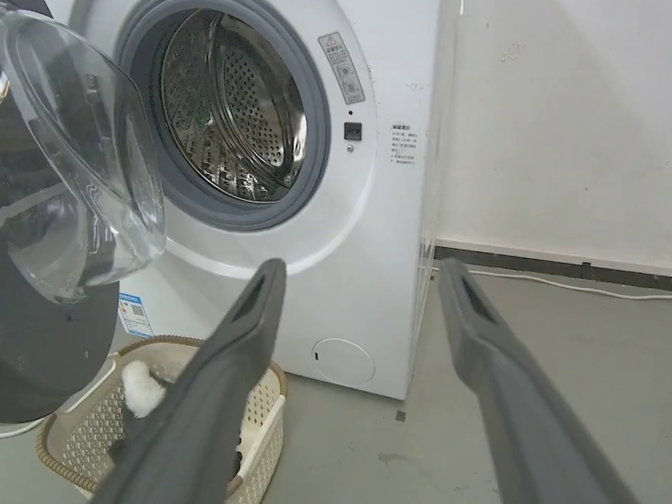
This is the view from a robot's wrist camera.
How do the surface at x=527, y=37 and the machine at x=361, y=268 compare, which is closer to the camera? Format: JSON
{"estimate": "machine at x=361, y=268"}
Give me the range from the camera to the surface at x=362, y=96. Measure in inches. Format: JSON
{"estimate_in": 17.9}
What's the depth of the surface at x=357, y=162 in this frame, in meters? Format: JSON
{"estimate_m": 0.497}
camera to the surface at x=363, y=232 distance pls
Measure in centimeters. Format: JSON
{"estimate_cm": 52.4}
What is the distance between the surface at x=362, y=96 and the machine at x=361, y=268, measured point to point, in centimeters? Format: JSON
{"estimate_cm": 23.2}
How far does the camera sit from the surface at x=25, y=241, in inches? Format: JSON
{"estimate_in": 11.9}
